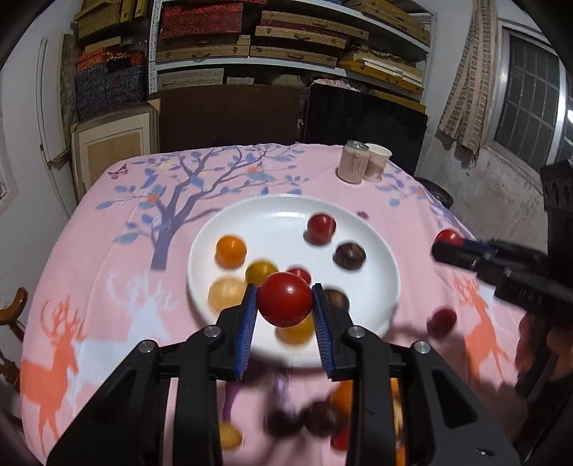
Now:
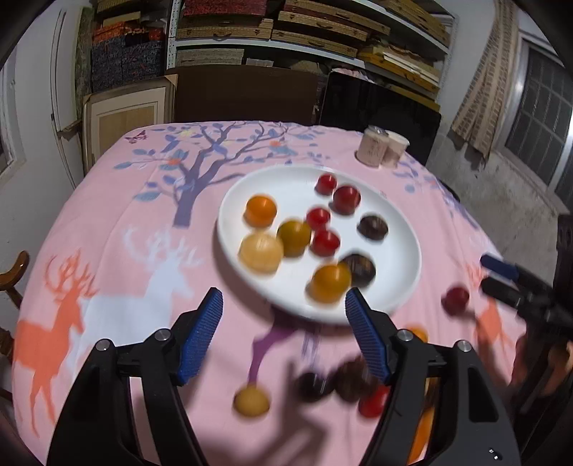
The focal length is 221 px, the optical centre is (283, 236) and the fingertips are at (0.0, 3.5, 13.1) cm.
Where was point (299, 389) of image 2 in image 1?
[270, 425]
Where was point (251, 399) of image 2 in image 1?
[224, 435]
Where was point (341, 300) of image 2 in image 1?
[311, 339]
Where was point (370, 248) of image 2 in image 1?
[345, 280]
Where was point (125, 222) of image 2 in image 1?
[107, 266]
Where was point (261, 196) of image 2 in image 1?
[230, 236]
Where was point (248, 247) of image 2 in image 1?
[215, 293]
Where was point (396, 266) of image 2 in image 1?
[374, 296]
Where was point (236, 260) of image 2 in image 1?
[204, 306]
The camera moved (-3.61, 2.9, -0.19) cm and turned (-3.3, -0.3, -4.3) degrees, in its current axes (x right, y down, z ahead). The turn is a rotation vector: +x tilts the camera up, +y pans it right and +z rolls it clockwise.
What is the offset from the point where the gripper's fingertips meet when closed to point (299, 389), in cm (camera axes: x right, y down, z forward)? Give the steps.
Match in image 1: (270, 425)
Lens distortion: too large to triangulate
Depth ≈ 14.2 cm
Right of the camera ≈ 1.2 cm
Down from the camera ≈ 11.9 cm
From the fingertips = (right, down, depth) - fingertips = (1.2, 11.9, 14.2) - (0.0, 3.5, 13.1) = (1.2, 8.4, 1.1) cm
Between the fingers? no
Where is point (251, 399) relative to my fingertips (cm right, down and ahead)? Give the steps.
Match in image 1: (224, 435)
Lens distortion: too large to triangulate
Depth ≈ 12.5 cm
Right of the camera ≈ -2.3 cm
Down from the camera ≈ 11.7 cm
From the fingertips = (right, down, depth) - fingertips = (-2.3, 11.7, 12.5) - (0.0, 3.5, 13.1) = (-2.3, 8.2, -0.6) cm
Between the fingers? no
